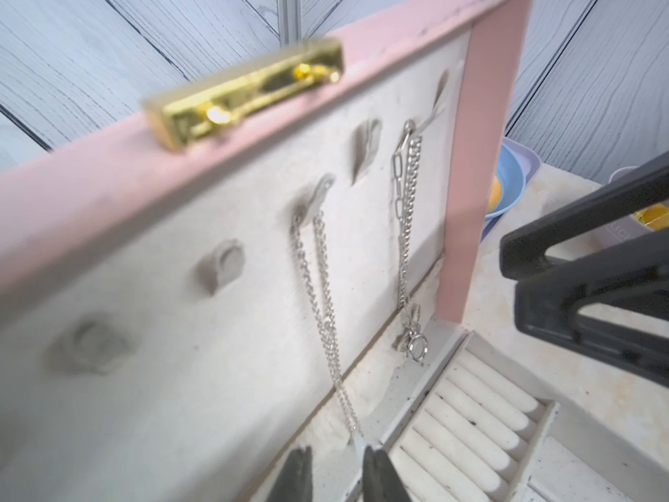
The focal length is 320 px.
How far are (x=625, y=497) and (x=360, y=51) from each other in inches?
13.17

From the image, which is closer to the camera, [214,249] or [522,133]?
[214,249]

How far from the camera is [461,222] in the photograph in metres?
0.20

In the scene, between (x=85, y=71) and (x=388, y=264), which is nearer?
(x=388, y=264)

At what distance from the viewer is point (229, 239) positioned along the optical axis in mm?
76

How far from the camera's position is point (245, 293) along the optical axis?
8.7cm

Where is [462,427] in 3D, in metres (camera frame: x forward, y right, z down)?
(0.244, 0.101, 0.130)

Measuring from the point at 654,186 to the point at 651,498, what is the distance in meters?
0.25

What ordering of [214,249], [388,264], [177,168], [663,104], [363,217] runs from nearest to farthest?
1. [177,168]
2. [214,249]
3. [363,217]
4. [388,264]
5. [663,104]

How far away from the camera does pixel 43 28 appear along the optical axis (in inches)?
13.15

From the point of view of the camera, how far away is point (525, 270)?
115mm

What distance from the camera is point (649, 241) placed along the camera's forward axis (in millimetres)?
80

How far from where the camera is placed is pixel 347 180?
0.346ft

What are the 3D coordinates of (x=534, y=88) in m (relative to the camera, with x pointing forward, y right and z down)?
(0.493, 0.293, -0.221)

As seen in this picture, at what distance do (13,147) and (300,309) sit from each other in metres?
0.40

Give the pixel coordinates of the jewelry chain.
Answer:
(326, 322)

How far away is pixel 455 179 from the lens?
0.585ft

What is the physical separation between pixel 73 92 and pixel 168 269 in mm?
434

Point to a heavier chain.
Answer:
(404, 251)
